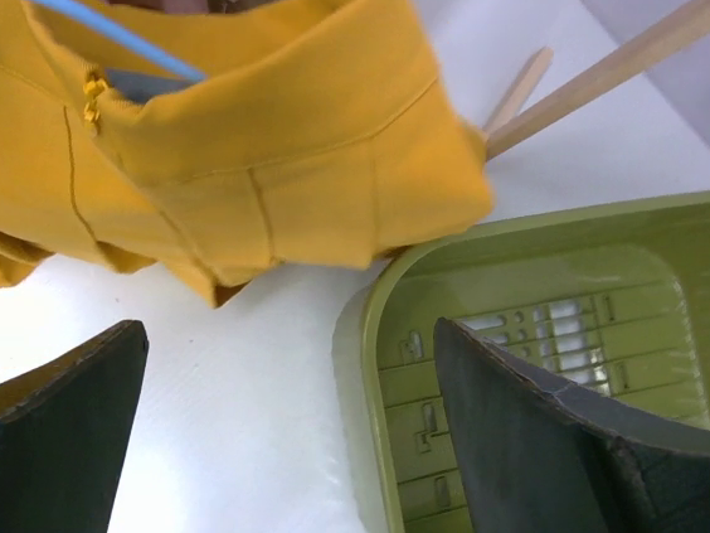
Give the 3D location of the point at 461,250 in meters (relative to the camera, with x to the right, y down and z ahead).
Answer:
(0.072, -0.011, 0.387)

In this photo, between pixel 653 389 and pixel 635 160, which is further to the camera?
pixel 635 160

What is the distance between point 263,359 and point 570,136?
0.382m

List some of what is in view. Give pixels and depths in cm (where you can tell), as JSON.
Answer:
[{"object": "blue hanger", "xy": [77, 11]}, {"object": "green basket", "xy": [518, 234], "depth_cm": 37.0}]

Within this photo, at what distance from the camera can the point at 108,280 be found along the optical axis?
437 millimetres

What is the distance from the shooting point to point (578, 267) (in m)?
0.534

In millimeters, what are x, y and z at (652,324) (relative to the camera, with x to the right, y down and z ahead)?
(278, 55, 546)

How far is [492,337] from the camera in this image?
50.8 centimetres

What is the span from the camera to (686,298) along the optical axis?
1.793ft

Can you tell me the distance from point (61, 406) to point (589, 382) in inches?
20.32

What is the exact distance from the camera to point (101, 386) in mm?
109

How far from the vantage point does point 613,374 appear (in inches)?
20.94

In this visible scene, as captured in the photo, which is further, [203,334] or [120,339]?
[203,334]

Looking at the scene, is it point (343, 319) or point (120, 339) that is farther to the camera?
point (343, 319)

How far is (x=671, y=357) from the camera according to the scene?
547mm

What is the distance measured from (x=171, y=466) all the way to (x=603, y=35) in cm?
60.4

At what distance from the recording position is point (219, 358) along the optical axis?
1.495ft

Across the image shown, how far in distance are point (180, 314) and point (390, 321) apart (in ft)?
0.595
